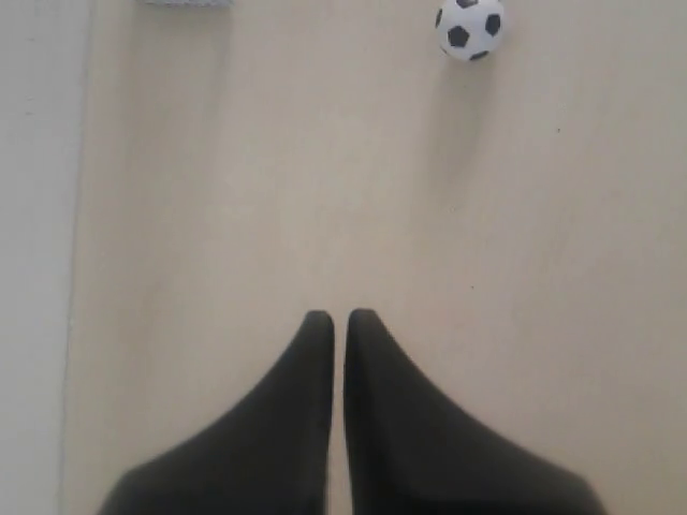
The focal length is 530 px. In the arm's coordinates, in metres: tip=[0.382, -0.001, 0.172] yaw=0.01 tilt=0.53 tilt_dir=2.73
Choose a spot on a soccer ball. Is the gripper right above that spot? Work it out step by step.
Soccer ball: at (469, 28)
Going straight down, the gripper lands at: (512, 244)
Gap right in the picture ≈ -0.021 m
Gap up in the picture ≈ 0.109 m
Picture right, in the arm's axes = (cos(yaw), sin(yaw)) = (cos(0.01), sin(0.01)) = (1.000, 0.010)
Picture up, in the arm's axes = (-sin(yaw), cos(yaw)) = (-0.010, 1.000)
Move = gap right * picture right + gap up * picture up = -0.021 * (1.000, 0.010) + 0.109 * (-0.010, 1.000) = (-0.022, 0.109) m
Target = tip + move = (0.382, -0.001) + (-0.022, 0.109) = (0.360, 0.108) m
Length of the move = sqrt((-0.022)^2 + 0.109^2) = 0.111 m
Lined up (within 0.02 m)? 0.111 >= 0.02, so no
